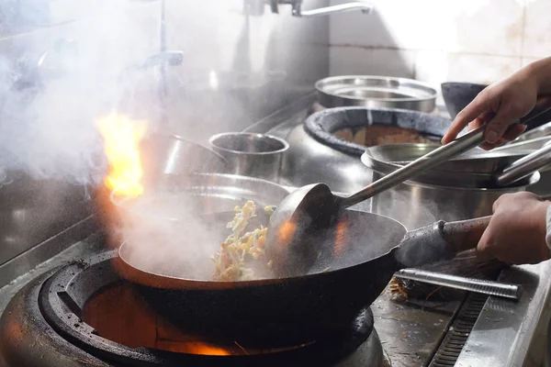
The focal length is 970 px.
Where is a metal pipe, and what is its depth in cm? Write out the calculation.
Location: (463, 283)
Endpoints: (396, 272), (521, 293)
Size in the image = √((521 - 396)² + (293 - 272)²) = 127 px
Real size ≈ 19.4 cm
Distance from the camera = focal length · real size / size in the image = 970 · 19.4 / 127 = 148.2 cm
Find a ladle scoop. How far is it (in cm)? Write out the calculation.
Location: (326, 205)
Endpoints: (265, 249), (538, 108)
Size in the image = √((538 - 265)² + (249 - 108)²) = 307 px
Real size ≈ 43.7 cm
Distance from the camera = focal length · real size / size in the image = 970 · 43.7 / 307 = 138.1 cm
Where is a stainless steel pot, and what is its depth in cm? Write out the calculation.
Location: (433, 195)
Endpoints: (376, 195), (534, 183)
Size in the image = √((534 - 376)² + (195 - 183)²) = 158 px
Real size ≈ 26.5 cm
Distance from the camera = focal length · real size / size in the image = 970 · 26.5 / 158 = 162.7 cm
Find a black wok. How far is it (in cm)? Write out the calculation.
Location: (298, 295)
Endpoints: (158, 312), (480, 235)
Size in the image = √((480 - 158)² + (312 - 235)²) = 331 px
Real size ≈ 41.5 cm
Distance from the camera = focal length · real size / size in the image = 970 · 41.5 / 331 = 121.6 cm
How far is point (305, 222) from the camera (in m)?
1.382
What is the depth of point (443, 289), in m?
1.511
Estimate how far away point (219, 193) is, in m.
1.674
